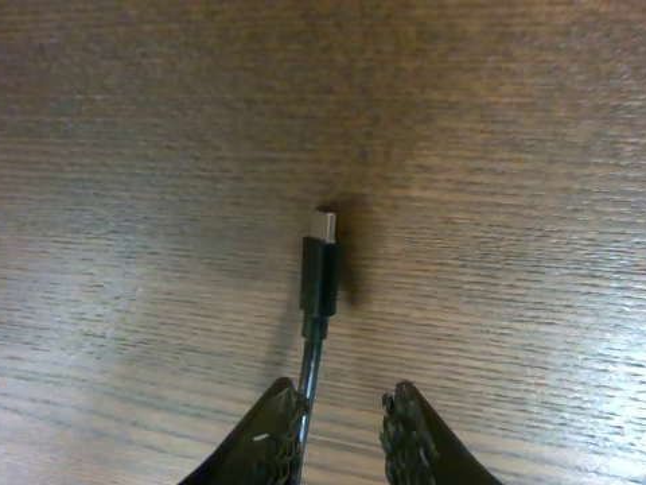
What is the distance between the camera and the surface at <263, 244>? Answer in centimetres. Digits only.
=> 11.8
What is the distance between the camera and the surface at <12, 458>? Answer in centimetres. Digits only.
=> 19.3
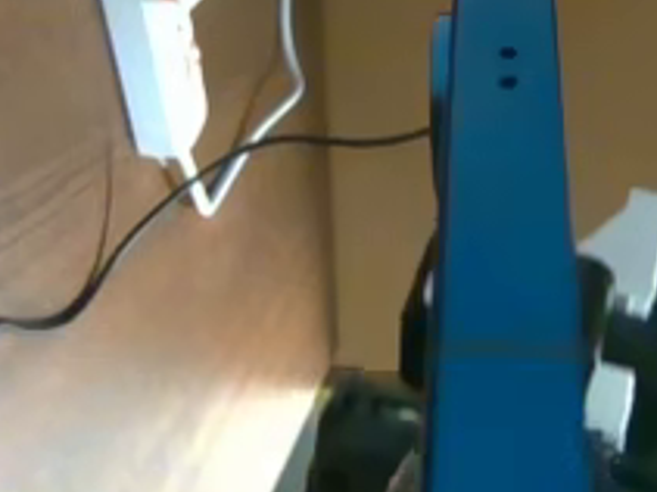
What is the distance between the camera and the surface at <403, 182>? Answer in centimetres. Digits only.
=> 103.9
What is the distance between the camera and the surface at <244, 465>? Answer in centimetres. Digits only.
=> 84.3
